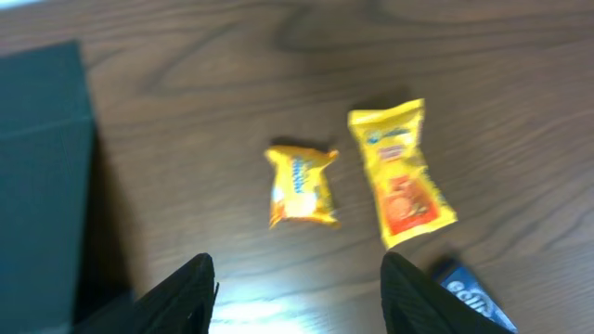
<question>Shift the hand to face the blue Eclipse gum pack near x=457, y=278: how much over and up or down, in inches?</question>
<answer>right: 5.7, down: 5.2</answer>
<question>How big is the sideways gap from the hand to the yellow snack pack near x=415, y=212, and which way, in inches?</question>
<answer>right: 4.2</answer>
<question>Distance of the yellow snack pack near x=415, y=212 from the lens, in inches? Digits only.</question>
<answer>10.5</answer>
